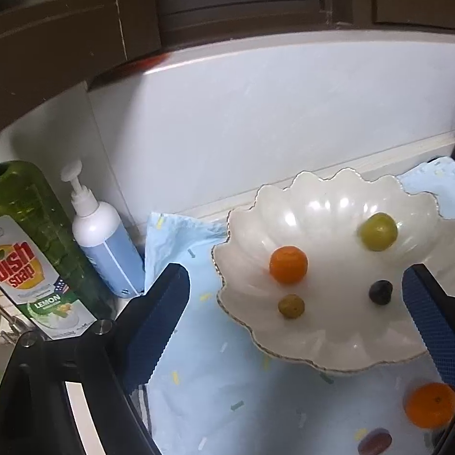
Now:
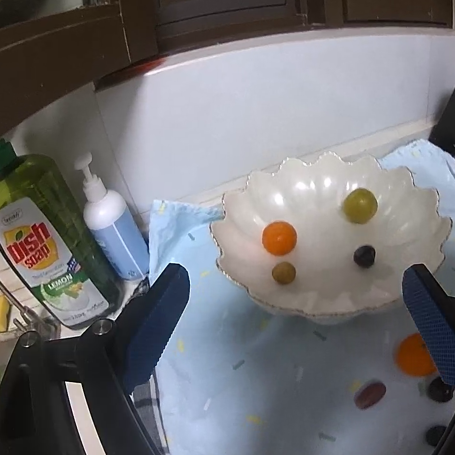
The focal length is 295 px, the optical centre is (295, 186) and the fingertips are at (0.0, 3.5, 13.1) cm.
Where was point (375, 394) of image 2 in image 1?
[380, 444]
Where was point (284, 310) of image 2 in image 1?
[288, 359]
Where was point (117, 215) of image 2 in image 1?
[109, 231]
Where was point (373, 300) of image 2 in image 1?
[389, 348]
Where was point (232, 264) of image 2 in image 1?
[234, 296]
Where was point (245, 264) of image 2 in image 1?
[248, 295]
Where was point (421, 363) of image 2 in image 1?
[431, 414]
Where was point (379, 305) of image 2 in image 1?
[396, 361]
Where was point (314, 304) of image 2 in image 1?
[323, 344]
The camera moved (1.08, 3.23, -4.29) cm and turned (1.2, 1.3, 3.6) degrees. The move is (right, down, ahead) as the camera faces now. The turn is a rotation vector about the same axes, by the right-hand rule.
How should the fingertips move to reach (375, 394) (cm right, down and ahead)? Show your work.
In image 1: (380, 444)
Lens distortion: too large to triangulate
Estimated depth ≈ 21.0 cm
Right of the camera ≈ 7.2 cm
Down from the camera ≈ 18.7 cm
From the fingertips = (right, down, depth) − fingertips = (7.2, 18.7, 21.0) − (0.0, 3.5, 13.1) = (7.2, 15.2, 7.9) cm
Between the fingers? no
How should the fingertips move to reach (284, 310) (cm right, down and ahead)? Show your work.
In image 1: (288, 359)
Lens distortion: too large to triangulate
Estimated depth ≈ 24.3 cm
Right of the camera ≈ -1.0 cm
Down from the camera ≈ 10.9 cm
From the fingertips = (right, down, depth) − fingertips = (-1.0, 10.9, 24.3) − (0.0, 3.5, 13.1) = (-1.0, 7.4, 11.2) cm
Between the fingers? no
